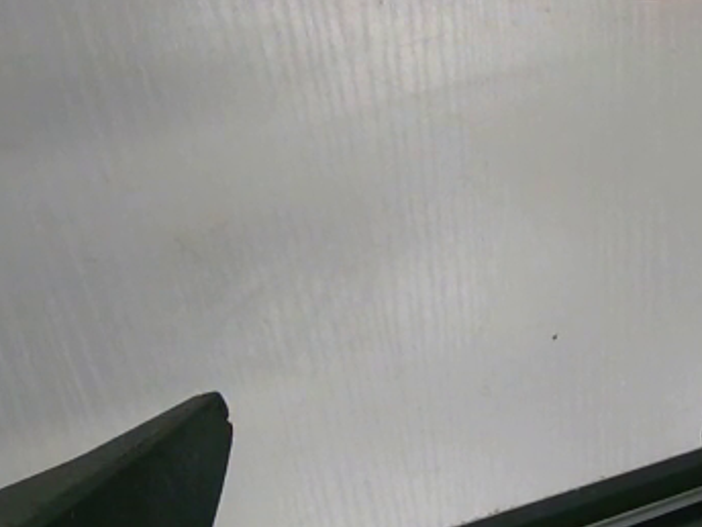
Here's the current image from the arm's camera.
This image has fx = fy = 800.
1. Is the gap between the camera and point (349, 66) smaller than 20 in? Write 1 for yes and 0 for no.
1
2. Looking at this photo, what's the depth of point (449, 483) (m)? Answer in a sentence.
Point (449, 483) is at a depth of 0.309 m.
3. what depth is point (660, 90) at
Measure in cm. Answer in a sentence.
The camera is separated from point (660, 90) by 28.2 cm.
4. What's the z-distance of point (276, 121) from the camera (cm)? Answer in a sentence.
The z-distance from the camera to point (276, 121) is 25.5 cm.
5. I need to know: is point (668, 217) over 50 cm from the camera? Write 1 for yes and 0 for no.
0
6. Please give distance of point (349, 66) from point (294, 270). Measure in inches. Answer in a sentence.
The actual distance between point (349, 66) and point (294, 270) is close to 2.7 in.
